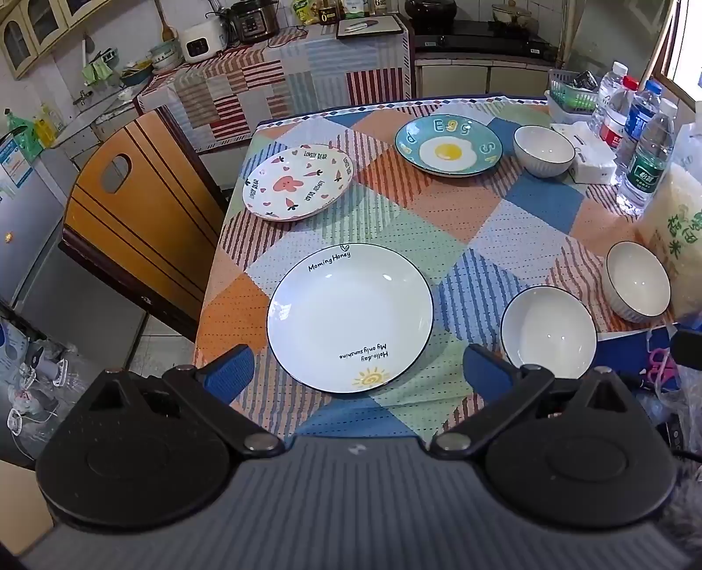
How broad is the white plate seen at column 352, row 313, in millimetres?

Close to 198 millimetres.

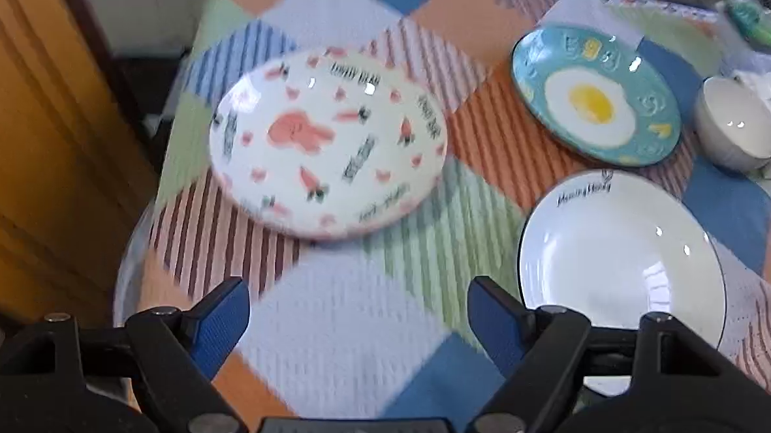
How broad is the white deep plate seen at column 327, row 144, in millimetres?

Close to 195 millimetres.

